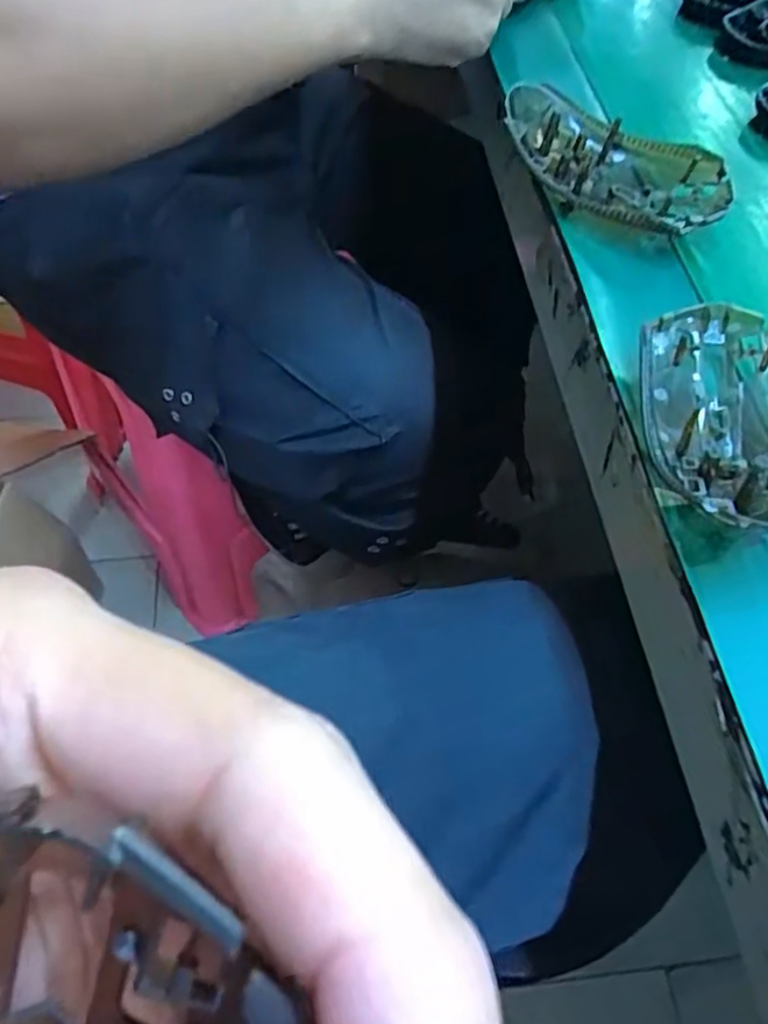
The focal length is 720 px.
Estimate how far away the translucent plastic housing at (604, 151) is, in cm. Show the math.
Endpoints: (503, 114), (731, 206)
Actual size ~ 11.7 cm
Size in the image = sqrt((731 - 503)**2 + (206 - 114)**2) = 246 px
Depth = focal length * actual size / size in the image = 720 * 11.7 / 246 = 34.2 cm
